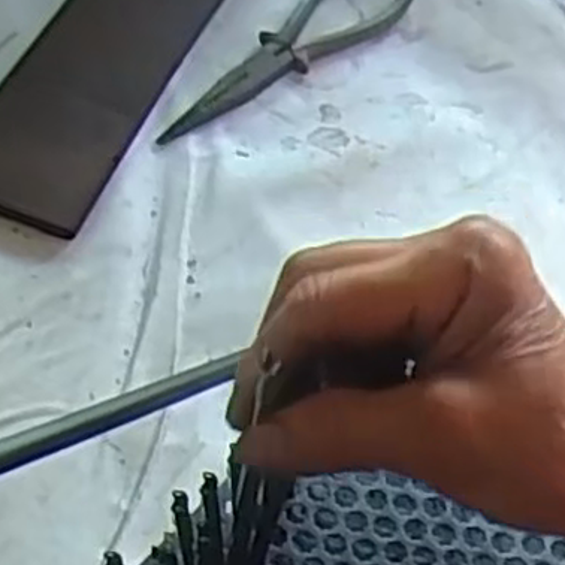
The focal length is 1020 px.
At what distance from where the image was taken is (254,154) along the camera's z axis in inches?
22.70

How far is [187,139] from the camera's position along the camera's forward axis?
1.885 feet

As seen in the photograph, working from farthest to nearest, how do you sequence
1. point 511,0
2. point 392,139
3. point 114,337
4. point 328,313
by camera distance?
point 511,0
point 392,139
point 114,337
point 328,313

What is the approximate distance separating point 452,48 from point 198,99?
0.529ft

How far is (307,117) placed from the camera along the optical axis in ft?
1.960

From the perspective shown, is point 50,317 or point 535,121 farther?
point 535,121

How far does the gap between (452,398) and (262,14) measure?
449 mm

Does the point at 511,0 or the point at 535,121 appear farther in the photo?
the point at 511,0

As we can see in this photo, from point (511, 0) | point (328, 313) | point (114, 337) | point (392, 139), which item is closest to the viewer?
point (328, 313)

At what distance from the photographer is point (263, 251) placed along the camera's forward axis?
531 mm

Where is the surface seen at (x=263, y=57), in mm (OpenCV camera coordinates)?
(-11, -130, 608)

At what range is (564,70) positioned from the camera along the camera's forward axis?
63.1 centimetres

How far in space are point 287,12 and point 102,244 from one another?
21.9 cm

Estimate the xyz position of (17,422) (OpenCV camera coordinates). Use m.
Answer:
(-0.122, 0.064, 0.470)

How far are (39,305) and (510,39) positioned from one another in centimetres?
33.7

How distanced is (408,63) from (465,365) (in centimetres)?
40.1

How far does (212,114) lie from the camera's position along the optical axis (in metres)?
0.583

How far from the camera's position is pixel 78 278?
1.697 ft

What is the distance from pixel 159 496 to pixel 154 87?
0.254m

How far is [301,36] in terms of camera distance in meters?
0.627

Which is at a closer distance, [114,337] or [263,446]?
[263,446]

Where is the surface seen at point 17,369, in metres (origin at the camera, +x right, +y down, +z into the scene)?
(-0.125, 0.041, 0.484)

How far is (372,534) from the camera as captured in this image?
35.6cm
